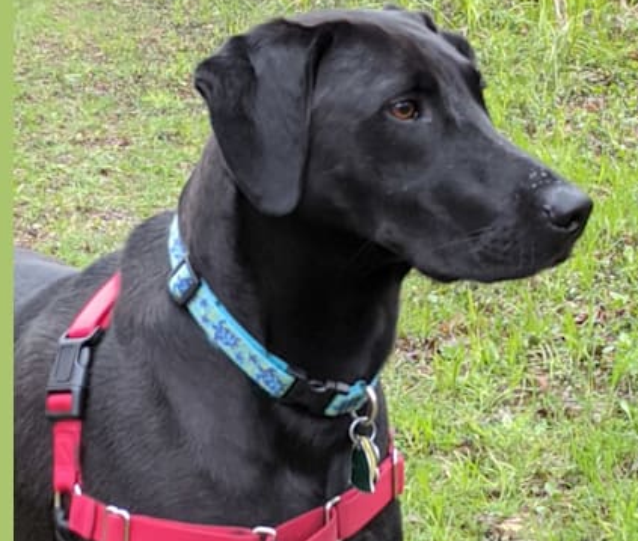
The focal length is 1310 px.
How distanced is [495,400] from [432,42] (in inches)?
104

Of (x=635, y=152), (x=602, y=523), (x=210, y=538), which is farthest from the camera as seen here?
(x=635, y=152)

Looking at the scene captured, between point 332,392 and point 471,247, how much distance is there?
39 centimetres

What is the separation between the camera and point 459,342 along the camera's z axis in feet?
17.7

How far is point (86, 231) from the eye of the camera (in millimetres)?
6887

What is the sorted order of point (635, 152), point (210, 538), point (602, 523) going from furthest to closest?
point (635, 152)
point (602, 523)
point (210, 538)

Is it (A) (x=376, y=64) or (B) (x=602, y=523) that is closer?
(A) (x=376, y=64)

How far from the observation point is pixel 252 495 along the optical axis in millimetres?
2491

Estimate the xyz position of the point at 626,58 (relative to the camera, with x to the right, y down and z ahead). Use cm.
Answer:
(182, -126, 768)

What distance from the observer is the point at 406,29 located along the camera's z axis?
2.65 metres

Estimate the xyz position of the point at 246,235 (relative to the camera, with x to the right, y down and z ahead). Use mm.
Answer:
(-138, -66, 2505)

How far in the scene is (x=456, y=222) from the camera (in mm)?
2464

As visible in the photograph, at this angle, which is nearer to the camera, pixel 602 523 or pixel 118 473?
pixel 118 473

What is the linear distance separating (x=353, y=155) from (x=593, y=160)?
4.35 meters

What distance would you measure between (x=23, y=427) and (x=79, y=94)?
719 centimetres

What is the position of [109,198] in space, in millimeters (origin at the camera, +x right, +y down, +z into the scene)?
(-1177, -407, 7422)

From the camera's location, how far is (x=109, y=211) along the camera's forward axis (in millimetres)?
7227

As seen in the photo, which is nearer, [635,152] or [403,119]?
[403,119]

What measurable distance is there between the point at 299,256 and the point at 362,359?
10.2 inches

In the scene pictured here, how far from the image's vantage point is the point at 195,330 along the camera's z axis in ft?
8.34

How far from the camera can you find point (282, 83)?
8.31ft

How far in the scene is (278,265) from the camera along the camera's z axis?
8.18 feet

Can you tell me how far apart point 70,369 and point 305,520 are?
56 cm
